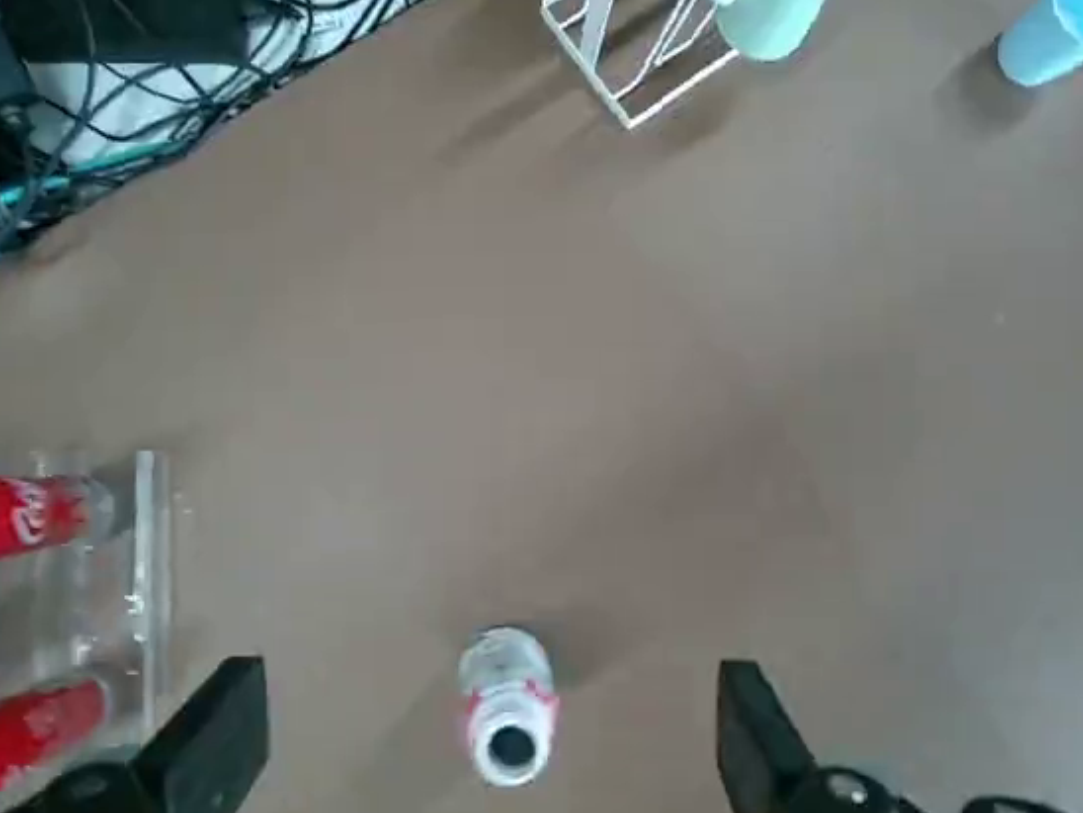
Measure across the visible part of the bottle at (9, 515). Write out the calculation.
True size: about 4.7 cm
Edges: (9, 477), (9, 554)
Size in pixels = 554 - 477 = 77 px
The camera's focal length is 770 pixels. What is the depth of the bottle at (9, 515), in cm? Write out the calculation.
Depth = focal length * true size / size in pixels = 770 * 4.7 / 77 = 47.0 cm
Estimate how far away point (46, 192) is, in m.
0.601
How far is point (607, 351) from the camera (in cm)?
64.0
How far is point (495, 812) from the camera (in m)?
0.601
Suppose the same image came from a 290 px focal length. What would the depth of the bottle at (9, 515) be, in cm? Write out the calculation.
Depth = focal length * true size / size in pixels = 290 * 4.7 / 77 = 17.7 cm
